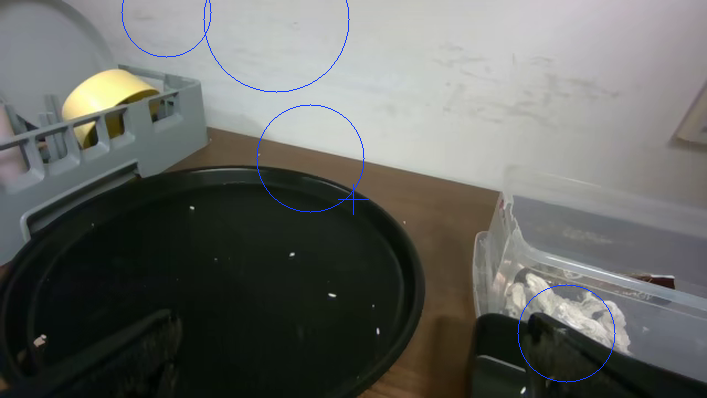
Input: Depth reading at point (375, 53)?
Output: 0.560 m
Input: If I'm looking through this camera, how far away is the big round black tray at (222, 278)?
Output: 0.339 m
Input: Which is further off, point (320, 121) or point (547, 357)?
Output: point (320, 121)
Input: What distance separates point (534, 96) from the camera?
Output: 0.535 m
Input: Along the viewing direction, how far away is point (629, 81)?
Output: 0.498 m
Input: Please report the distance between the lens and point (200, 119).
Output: 0.572 m
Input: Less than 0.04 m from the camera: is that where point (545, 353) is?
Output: no
